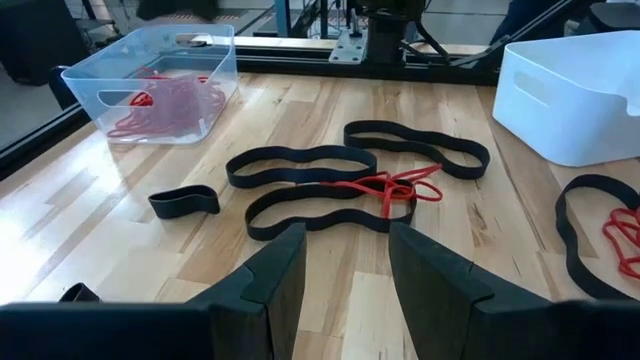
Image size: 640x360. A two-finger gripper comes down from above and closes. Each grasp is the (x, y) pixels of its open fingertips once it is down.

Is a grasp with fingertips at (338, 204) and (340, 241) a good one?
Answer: Yes

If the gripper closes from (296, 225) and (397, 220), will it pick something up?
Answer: No

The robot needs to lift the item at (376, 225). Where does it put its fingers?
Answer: [[338, 207], [341, 236]]

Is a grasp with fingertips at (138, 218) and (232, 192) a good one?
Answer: Yes

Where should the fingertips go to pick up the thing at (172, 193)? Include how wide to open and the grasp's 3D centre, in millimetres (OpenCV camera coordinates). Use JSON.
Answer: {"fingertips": [[142, 211], [233, 200]], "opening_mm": 78, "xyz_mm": [-117, 20, 283]}

